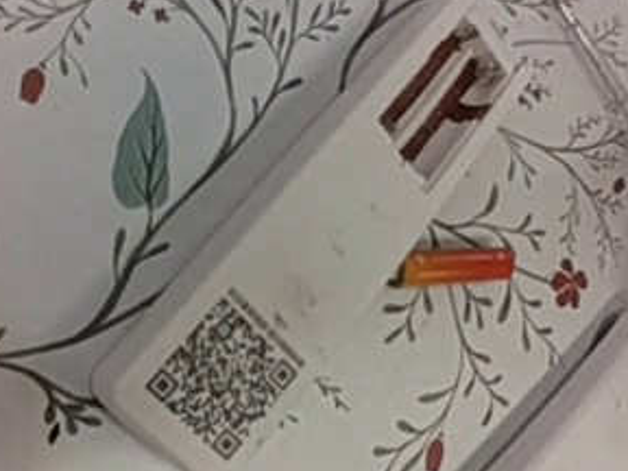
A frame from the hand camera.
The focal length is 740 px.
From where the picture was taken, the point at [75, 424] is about 6.1in away.
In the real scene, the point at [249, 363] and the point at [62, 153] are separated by 2.4in, point to point.
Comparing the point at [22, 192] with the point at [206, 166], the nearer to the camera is the point at [22, 192].
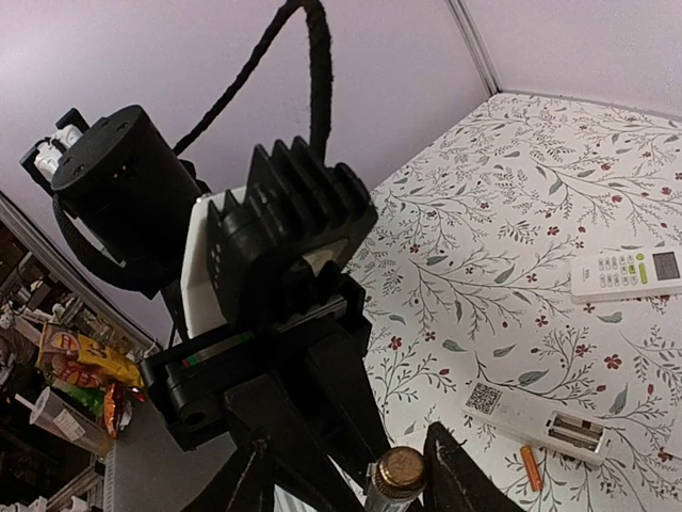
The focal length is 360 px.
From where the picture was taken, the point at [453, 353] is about 15.1in away.
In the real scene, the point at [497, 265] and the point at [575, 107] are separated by 16.0in, point to point.
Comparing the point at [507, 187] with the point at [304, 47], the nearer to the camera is the point at [507, 187].
